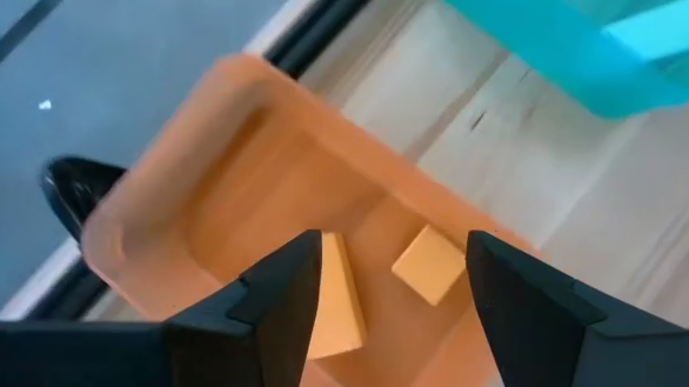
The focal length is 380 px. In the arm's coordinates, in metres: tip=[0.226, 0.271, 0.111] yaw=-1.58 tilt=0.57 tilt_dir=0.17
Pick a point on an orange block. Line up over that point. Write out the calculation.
Orange block: pixel (429, 266)
Spot straight below the gripper: (406, 256)
Gap right in the picture ≈ 0.011 m
Gap up in the picture ≈ -0.006 m
Picture right, in the arm's axes = (cos(yaw), sin(yaw)) = (cos(-1.58), sin(-1.58)) = (-0.009, -1.000)
Picture up, in the arm's axes = (-sin(yaw), cos(yaw)) = (1.000, -0.009)
Move = gap right × picture right + gap up × picture up = 0.011 × (-0.009, -1.000) + (-0.006) × (1.000, -0.009) = (-0.006, -0.011) m
New position = tip + move = (0.226, 0.271) + (-0.006, -0.011) = (0.220, 0.260) m
Distance to move = √((-0.006)² + (-0.011)²) = 0.013 m
Lined up before the move (within 0.02 m)? 0.013 < 0.02, so yes
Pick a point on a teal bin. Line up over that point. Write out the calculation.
Teal bin: pixel (573, 27)
Spot straight below the gripper: (406, 256)
Gap right in the picture ≈ 0.082 m
Gap up in the picture ≈ 0.106 m
Picture right, in the arm's axes = (cos(yaw), sin(yaw)) = (cos(-1.58), sin(-1.58)) = (-0.009, -1.000)
Picture up, in the arm's axes = (-sin(yaw), cos(yaw)) = (1.000, -0.009)
Move = gap right × picture right + gap up × picture up = 0.082 × (-0.009, -1.000) + 0.106 × (1.000, -0.009) = (0.105, -0.083) m
New position = tip + move = (0.226, 0.271) + (0.105, -0.083) = (0.331, 0.188) m
Distance to move = √(0.105² + (-0.083)²) = 0.134 m
Lined up before the move (within 0.02 m)? 0.134 ≥ 0.02, so no
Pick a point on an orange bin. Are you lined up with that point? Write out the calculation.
Orange bin: pixel (260, 168)
Spot straight below the gripper: (406, 256)
Gap right in the picture ≈ -0.092 m
Gap up in the picture ≈ 0.055 m
Picture right, in the arm's axes = (cos(yaw), sin(yaw)) = (cos(-1.58), sin(-1.58)) = (-0.009, -1.000)
Picture up, in the arm's axes = (-sin(yaw), cos(yaw)) = (1.000, -0.009)
Move = gap right × picture right + gap up × picture up = -0.092 × (-0.009, -1.000) + 0.055 × (1.000, -0.009) = (0.056, 0.092) m
New position = tip + move = (0.226, 0.271) + (0.056, 0.092) = (0.282, 0.363) m
Distance to move = √(0.056² + 0.092²) = 0.108 m
Lined up (within 0.02 m)? 0.108 ≥ 0.02, so no
